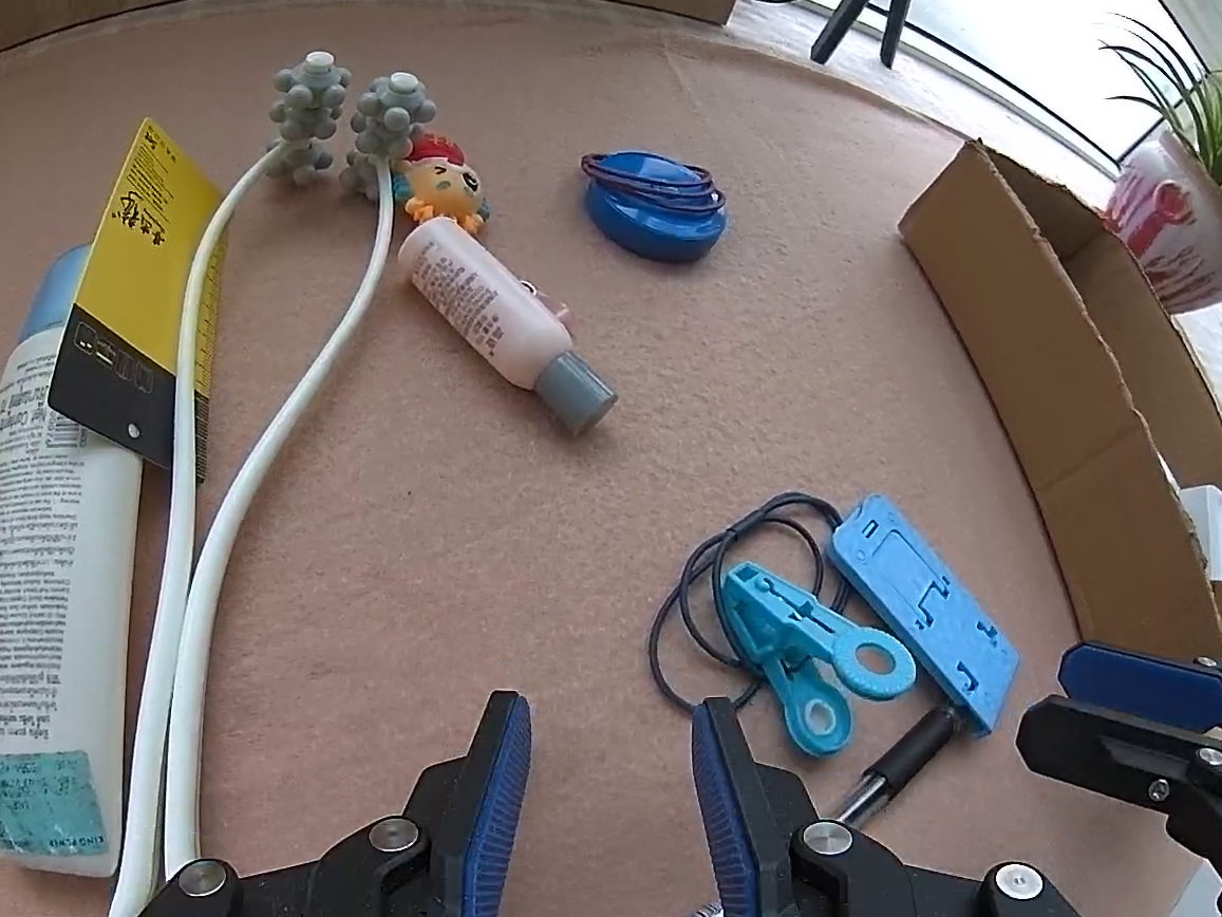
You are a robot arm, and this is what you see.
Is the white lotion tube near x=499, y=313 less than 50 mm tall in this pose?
Yep.

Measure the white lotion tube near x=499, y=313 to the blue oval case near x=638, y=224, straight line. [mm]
Approximately 70 mm.

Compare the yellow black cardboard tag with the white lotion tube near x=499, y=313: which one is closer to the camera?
The yellow black cardboard tag.

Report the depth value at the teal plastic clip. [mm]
Approximately 145 mm.

